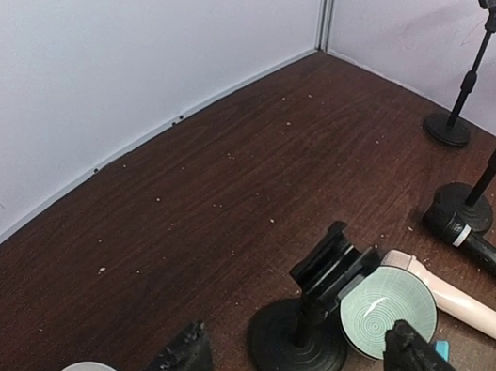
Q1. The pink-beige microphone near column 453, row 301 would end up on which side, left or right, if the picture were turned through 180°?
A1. left

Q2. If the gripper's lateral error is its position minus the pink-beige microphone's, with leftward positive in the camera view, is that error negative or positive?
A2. positive

